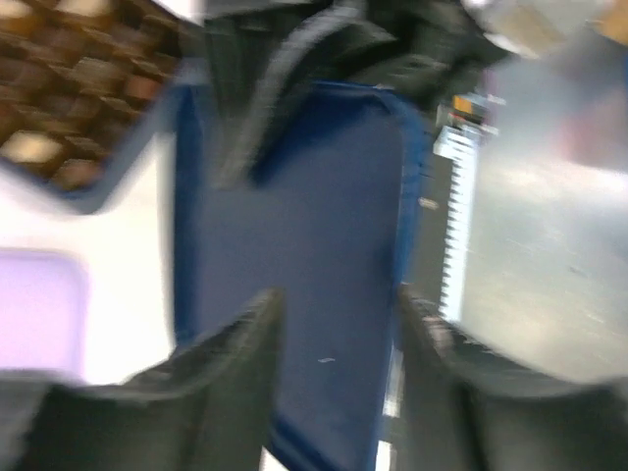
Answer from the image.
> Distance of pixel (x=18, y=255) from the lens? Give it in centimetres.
35.8
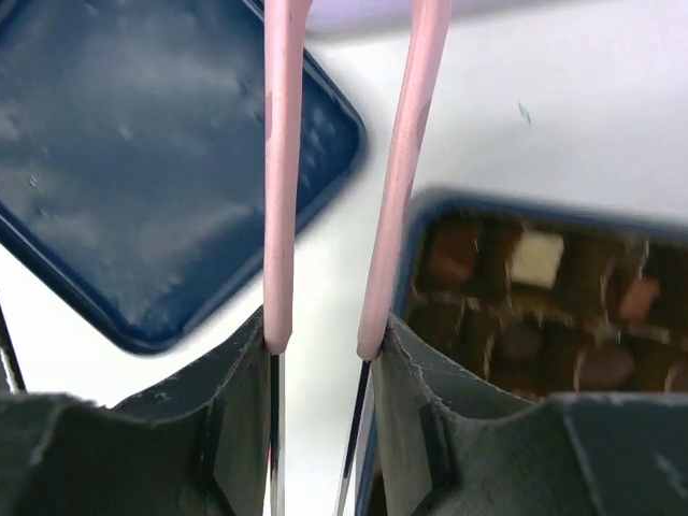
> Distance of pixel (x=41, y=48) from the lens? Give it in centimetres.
23.2
